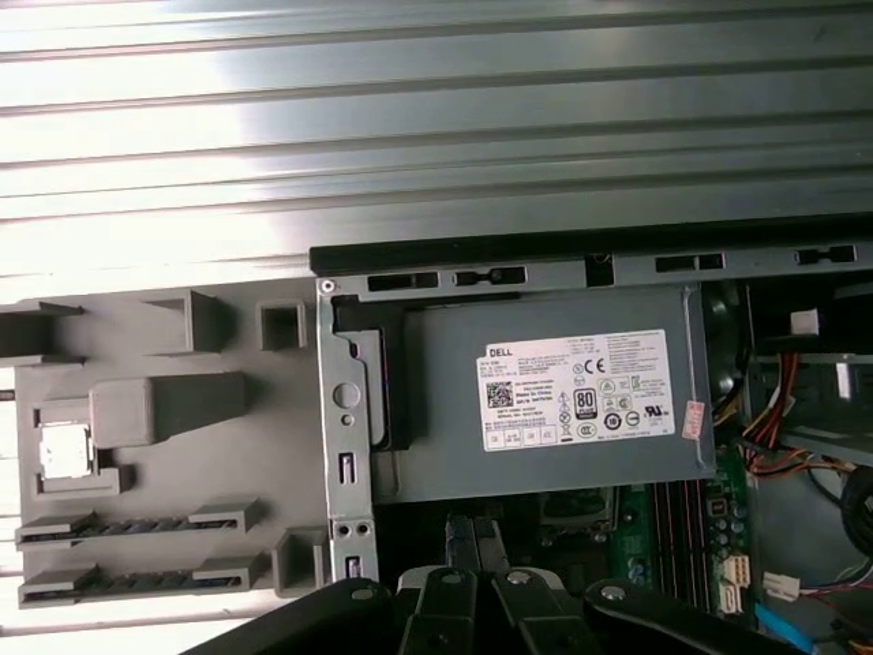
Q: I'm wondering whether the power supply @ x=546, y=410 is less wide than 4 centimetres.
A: No.
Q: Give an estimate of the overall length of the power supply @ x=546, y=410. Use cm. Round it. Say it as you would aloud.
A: Fifteen centimetres.
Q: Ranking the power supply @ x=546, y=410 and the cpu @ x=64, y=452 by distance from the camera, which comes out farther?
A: The cpu.
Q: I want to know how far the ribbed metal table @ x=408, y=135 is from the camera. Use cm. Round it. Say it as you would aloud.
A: Thirty-eight centimetres.
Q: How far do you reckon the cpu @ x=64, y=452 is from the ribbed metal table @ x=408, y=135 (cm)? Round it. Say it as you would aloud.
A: Thirty-one centimetres.
